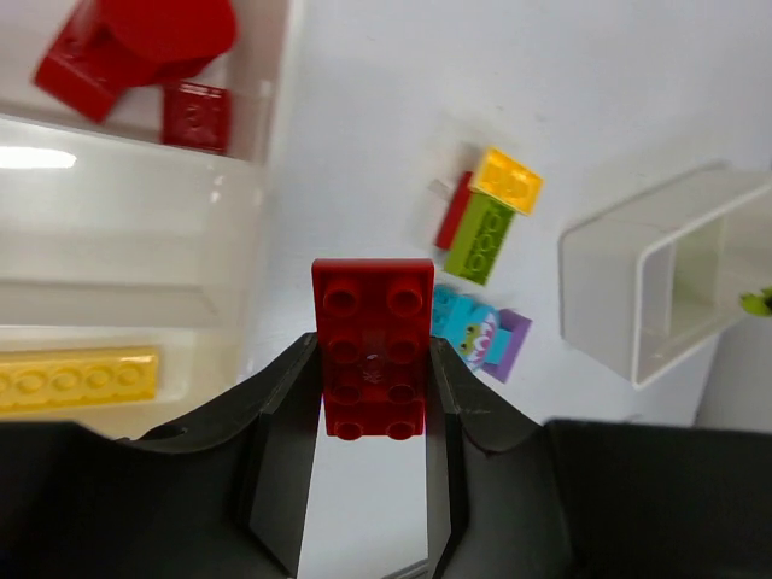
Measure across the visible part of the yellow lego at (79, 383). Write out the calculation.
True span ~ 3.3 cm
Endpoints: (78, 350), (80, 405)
Apparent span = sqrt((80 - 78)**2 + (405 - 350)**2) = 55 px
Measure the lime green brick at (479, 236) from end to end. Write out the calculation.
True span ~ 6.4 cm
Endpoints: (463, 278), (495, 199)
Apparent span = sqrt((495 - 463)**2 + (278 - 199)**2) = 85 px
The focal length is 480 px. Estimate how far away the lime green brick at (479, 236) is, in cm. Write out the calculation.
Distance from the camera = focal length * true span / apparent span = 480 * 6.4 / 85 = 36.1 cm
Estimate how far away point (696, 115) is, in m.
0.514
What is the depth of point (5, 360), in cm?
24.8
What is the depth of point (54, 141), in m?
0.237
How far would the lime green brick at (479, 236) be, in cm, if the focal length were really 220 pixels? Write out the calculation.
Distance from the camera = focal length * true span / apparent span = 220 * 6.4 / 85 = 16.6 cm
